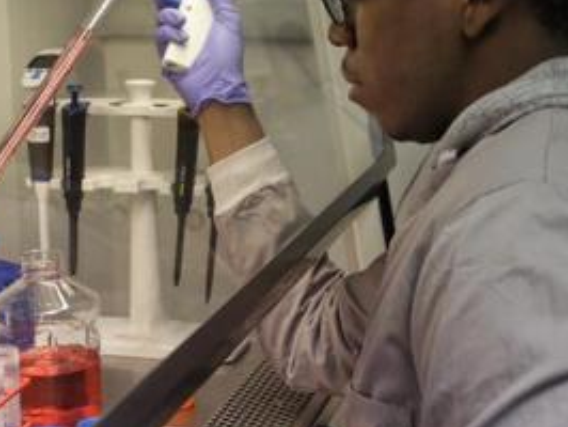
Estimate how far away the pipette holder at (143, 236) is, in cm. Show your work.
Edges: (128, 78), (145, 358)
Real size ≈ 35.9 cm
Size in pixels = sqrt((145 - 128)^2 + (358 - 78)^2) = 281 px
Focal length ≈ 1110 px
Depth = focal length * real size / size in pixels = 1110 * 35.9 / 281 = 141.8 cm
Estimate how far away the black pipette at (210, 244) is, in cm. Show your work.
Edges: (210, 185), (209, 300)
Real size ≈ 15.1 cm
Size in pixels = sqrt((210 - 209)^2 + (300 - 185)^2) = 115 px
Depth = focal length * real size / size in pixels = 1110 * 15.1 / 115 = 145.7 cm
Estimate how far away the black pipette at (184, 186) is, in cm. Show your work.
Edges: (188, 113), (175, 285)
Real size ≈ 23.1 cm
Size in pixels = sqrt((188 - 175)^2 + (285 - 113)^2) = 172 px
Depth = focal length * real size / size in pixels = 1110 * 23.1 / 172 = 149.1 cm
